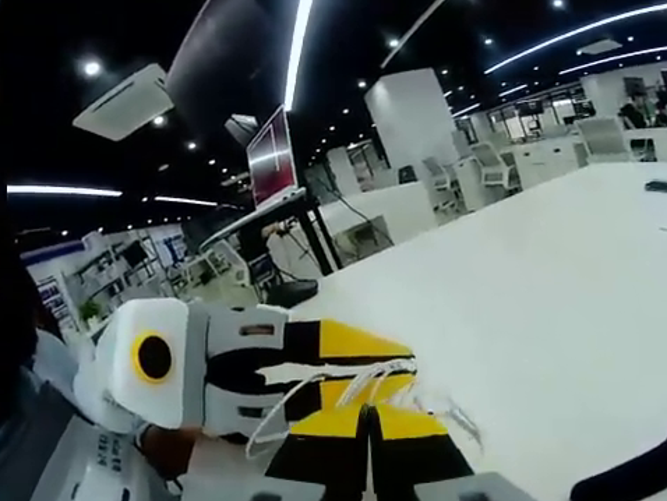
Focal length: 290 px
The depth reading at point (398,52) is 4.1 m.
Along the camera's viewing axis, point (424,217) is 2.3 m out.
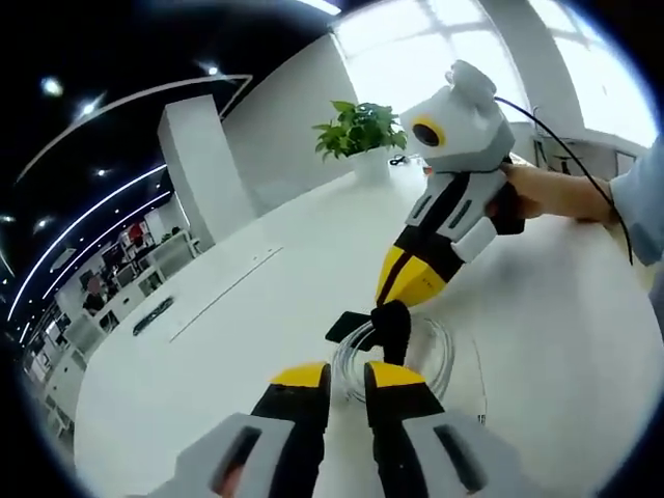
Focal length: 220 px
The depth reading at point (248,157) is 3.0 m.
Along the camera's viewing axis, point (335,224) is 0.5 m out.
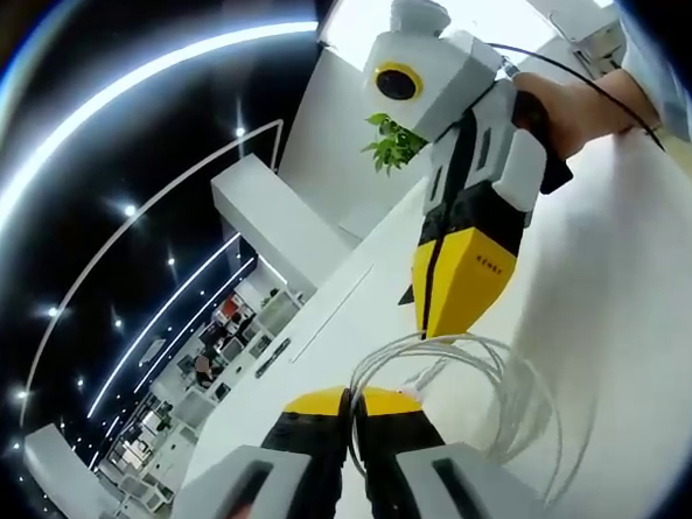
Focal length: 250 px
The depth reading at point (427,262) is 0.1 m.
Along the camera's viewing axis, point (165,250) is 3.2 m out.
